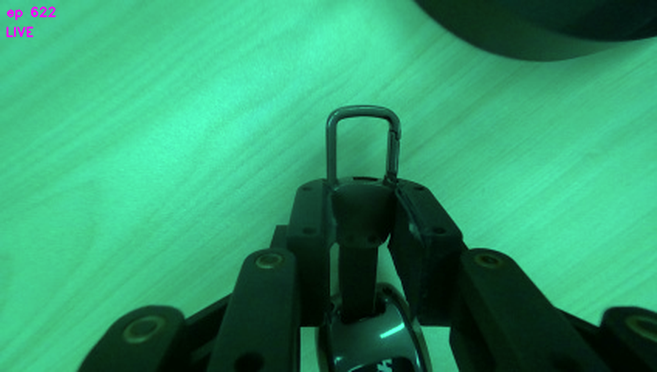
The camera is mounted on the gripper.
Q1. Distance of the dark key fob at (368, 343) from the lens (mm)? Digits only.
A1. 89

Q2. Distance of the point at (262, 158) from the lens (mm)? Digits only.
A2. 127

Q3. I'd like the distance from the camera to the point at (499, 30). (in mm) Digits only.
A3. 111

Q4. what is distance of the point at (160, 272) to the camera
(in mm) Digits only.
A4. 130

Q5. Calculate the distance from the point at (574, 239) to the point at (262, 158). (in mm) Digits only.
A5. 138

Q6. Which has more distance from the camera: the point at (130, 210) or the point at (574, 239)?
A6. point at (574, 239)

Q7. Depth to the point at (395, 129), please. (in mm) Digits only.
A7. 94

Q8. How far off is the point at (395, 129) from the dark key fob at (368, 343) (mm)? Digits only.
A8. 58

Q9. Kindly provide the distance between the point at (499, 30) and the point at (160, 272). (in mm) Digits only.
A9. 150

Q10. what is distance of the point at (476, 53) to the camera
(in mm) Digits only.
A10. 129

